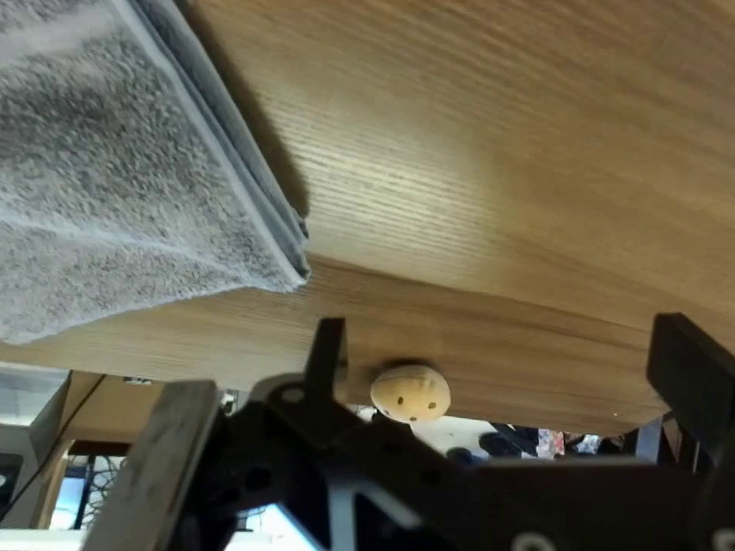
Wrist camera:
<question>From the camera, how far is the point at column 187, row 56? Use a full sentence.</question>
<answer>From the lens, the point at column 187, row 56 is about 183 mm away.</answer>
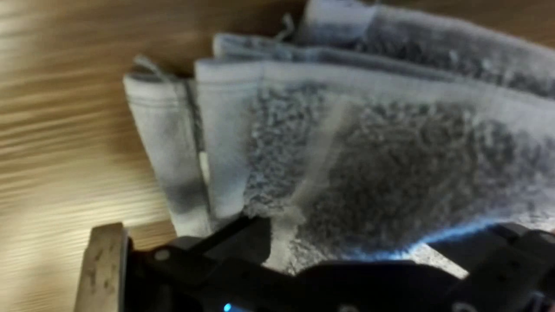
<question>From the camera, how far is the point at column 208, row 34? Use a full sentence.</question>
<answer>From the lens, the point at column 208, row 34 is about 86 mm away.</answer>
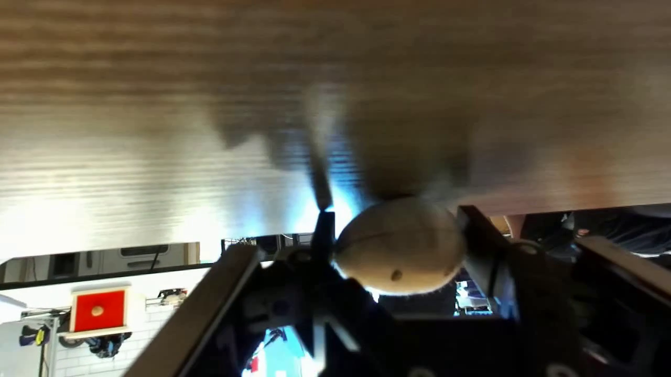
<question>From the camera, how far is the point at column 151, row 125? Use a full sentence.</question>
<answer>From the lens, the point at column 151, row 125 is about 71 mm away.</answer>
